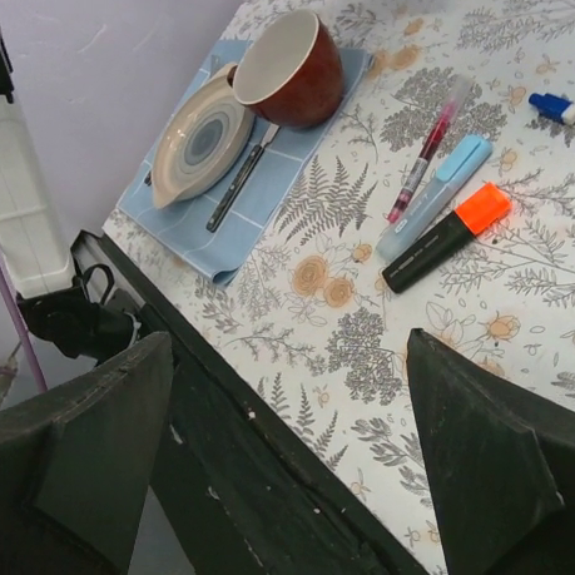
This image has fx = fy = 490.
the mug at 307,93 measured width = 11.4cm.
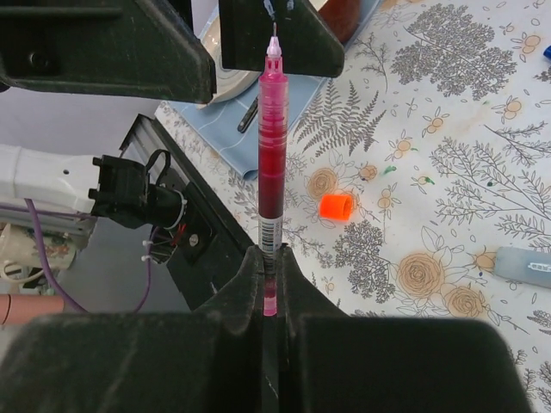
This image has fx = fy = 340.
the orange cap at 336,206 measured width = 3.5cm.
